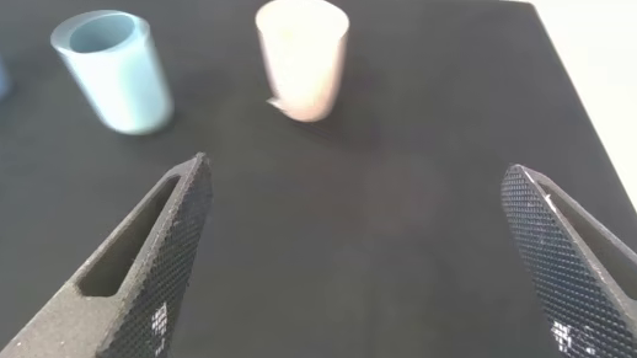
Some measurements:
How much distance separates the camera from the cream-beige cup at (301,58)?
14.4 in
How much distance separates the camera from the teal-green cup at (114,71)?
14.1 in
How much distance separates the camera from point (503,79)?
18.9 in
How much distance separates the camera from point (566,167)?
15.3 in
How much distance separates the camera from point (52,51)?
20.5 in
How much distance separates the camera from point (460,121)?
17.2 in
